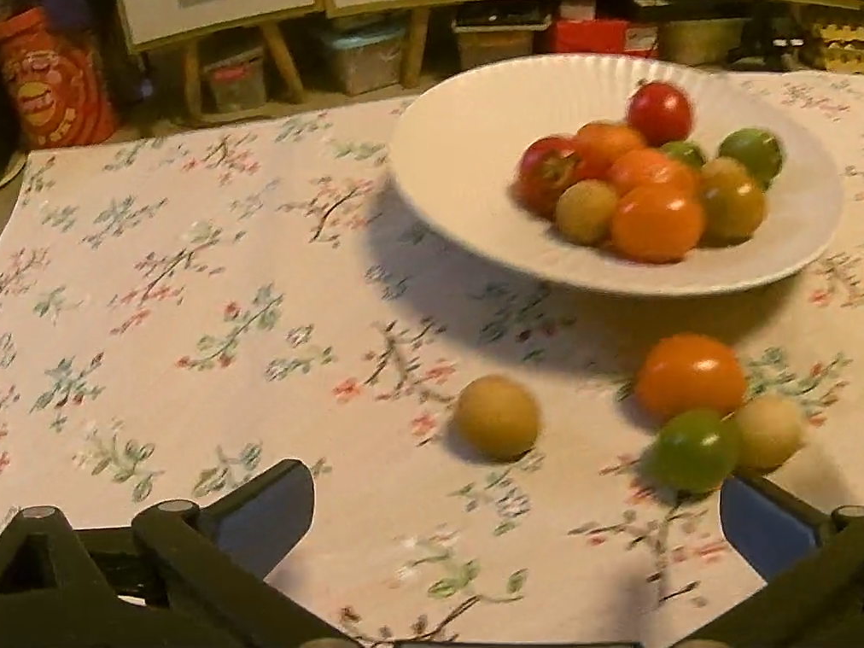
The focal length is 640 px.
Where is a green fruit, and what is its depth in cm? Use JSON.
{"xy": [692, 451], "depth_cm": 19.0}
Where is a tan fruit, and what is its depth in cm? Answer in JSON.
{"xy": [499, 417], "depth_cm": 20.2}
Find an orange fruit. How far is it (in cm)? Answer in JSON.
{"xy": [691, 376], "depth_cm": 20.7}
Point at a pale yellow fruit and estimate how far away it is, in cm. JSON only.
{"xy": [772, 432], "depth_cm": 19.6}
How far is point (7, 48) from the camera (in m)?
0.870
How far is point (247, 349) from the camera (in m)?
0.242
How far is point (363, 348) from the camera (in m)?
0.245
